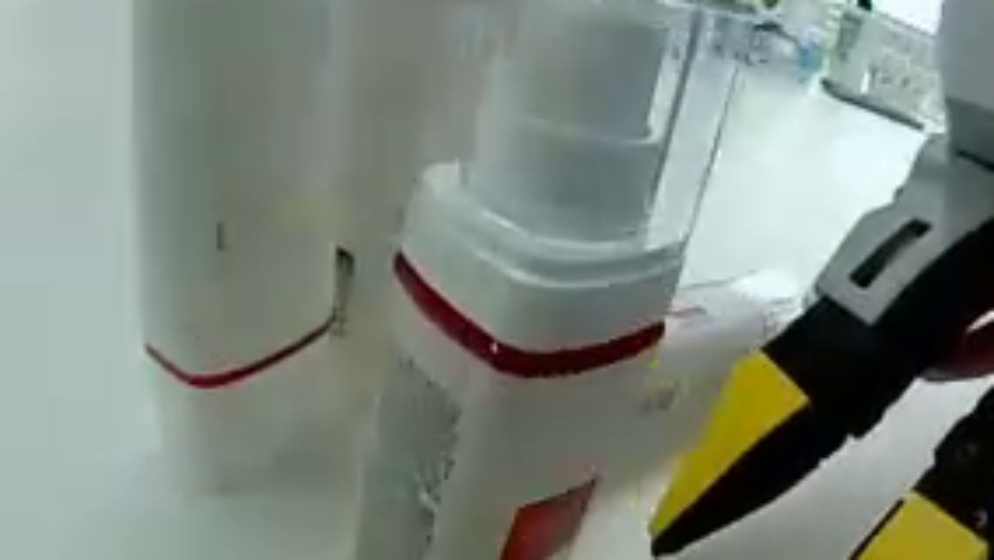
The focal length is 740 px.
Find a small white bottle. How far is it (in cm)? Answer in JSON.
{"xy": [537, 267], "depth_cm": 7.5}
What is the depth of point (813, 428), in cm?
14.8
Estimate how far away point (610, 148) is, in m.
0.071
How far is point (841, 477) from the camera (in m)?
0.198
